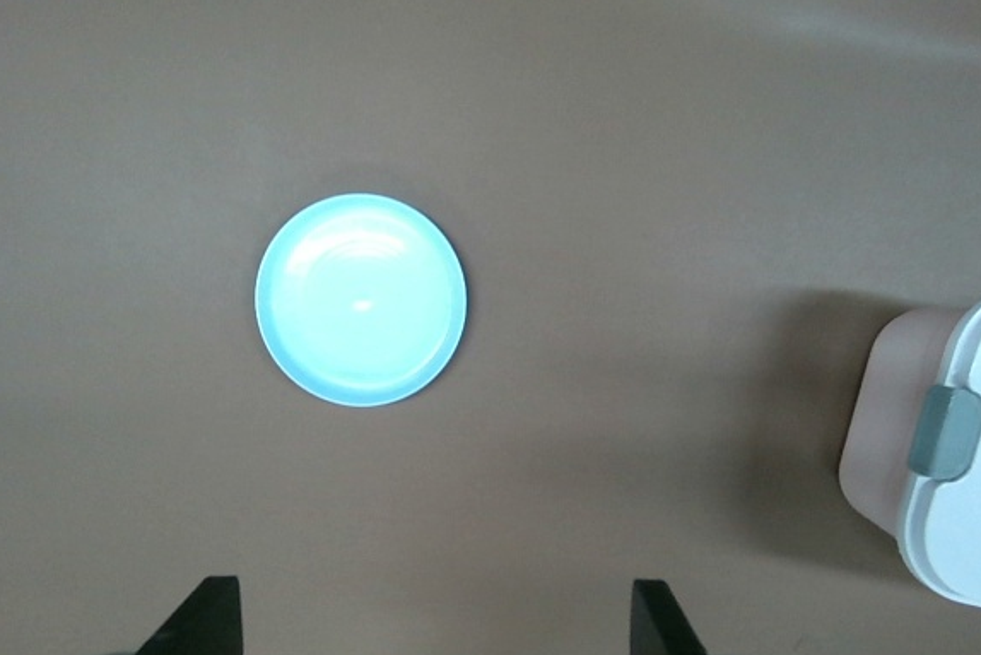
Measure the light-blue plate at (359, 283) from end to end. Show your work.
Actual size: about 18.6 cm
Edge pixels: (285, 225), (435, 375)
Apparent size = sqrt((435 - 285)^2 + (375 - 225)^2) = 212 px
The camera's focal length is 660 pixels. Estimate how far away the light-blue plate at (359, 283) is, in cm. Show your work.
Distance = focal length * actual size / apparent size = 660 * 18.6 / 212 = 57.9 cm
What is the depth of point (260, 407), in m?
0.611
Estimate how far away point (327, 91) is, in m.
0.578
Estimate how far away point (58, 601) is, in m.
0.632
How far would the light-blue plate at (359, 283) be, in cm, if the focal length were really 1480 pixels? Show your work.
Distance = focal length * actual size / apparent size = 1480 * 18.6 / 212 = 129.8 cm
